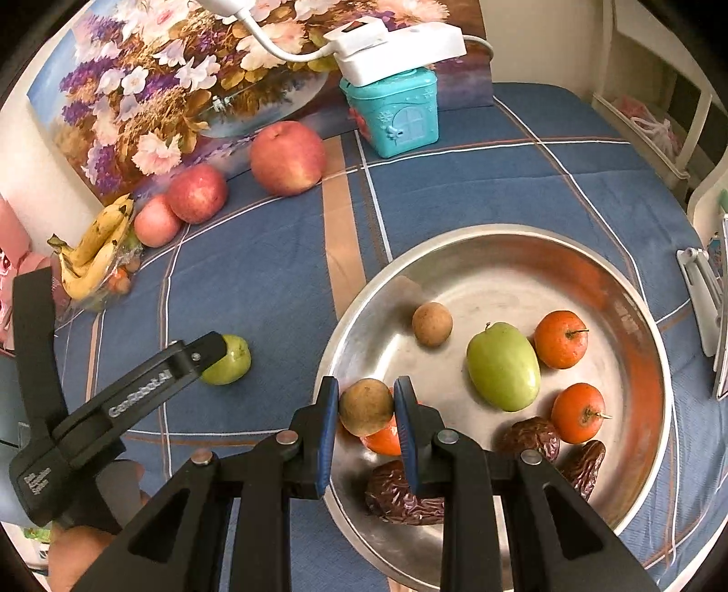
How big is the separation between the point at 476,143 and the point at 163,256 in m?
0.391

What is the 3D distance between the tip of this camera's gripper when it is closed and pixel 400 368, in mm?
48

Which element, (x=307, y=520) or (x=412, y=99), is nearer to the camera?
(x=307, y=520)

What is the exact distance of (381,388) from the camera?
0.383 ft

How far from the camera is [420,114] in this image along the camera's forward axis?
209mm

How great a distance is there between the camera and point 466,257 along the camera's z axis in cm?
16.8

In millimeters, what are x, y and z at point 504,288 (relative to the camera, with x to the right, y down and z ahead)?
(96, -16, 172)

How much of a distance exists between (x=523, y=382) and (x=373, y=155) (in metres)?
0.248

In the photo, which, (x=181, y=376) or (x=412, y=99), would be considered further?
(x=412, y=99)

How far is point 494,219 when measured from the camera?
19.0 cm

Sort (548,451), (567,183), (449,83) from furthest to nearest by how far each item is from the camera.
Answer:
1. (449,83)
2. (567,183)
3. (548,451)

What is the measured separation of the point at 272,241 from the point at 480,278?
175 mm

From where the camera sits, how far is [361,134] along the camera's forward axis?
0.279m

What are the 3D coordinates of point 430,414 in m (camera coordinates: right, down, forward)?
(0.024, 0.035, 0.090)

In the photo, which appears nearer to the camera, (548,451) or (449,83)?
(548,451)

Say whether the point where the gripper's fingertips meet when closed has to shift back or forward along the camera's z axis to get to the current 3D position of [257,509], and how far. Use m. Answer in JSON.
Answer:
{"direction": "back", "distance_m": 0.082}

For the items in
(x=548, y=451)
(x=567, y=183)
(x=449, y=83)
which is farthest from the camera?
(x=449, y=83)

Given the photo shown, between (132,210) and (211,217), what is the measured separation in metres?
0.154

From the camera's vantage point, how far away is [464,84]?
9.13 inches

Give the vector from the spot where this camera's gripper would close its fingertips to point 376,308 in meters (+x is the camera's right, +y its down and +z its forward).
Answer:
(0.007, -0.039, 0.036)

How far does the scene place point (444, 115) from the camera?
0.858 feet

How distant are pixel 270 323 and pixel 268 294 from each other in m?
0.025

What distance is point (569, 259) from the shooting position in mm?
144

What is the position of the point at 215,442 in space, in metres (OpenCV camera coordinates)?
(-0.118, 0.104, 0.184)

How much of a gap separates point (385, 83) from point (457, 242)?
15.5cm

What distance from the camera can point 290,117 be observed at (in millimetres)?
259

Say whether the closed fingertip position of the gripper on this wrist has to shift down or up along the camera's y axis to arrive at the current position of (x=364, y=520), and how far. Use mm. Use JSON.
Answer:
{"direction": "down", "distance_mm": 78}
